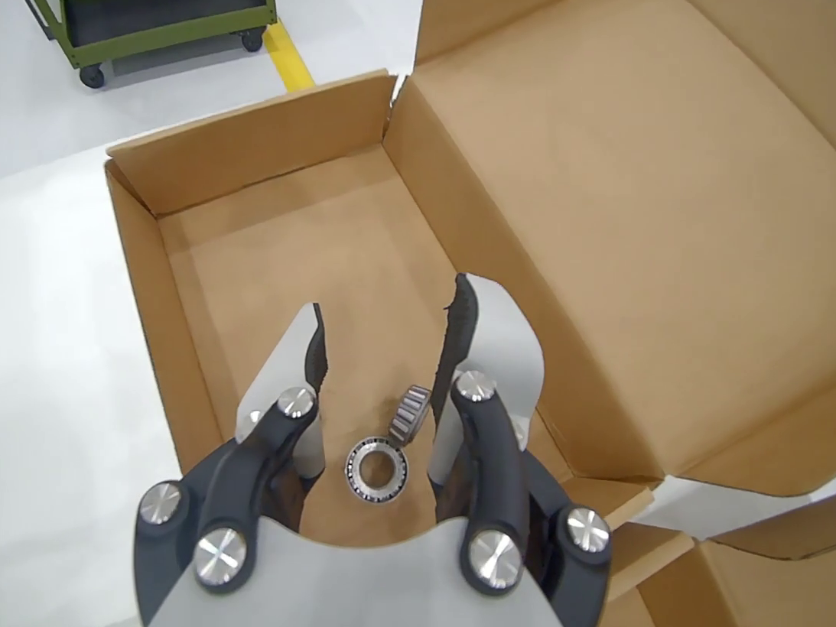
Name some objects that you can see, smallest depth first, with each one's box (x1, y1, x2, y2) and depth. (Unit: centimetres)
metal roller bearing: [345, 437, 408, 503]; 21.0 cm
metal roller bearing: [389, 385, 431, 447]; 21.0 cm

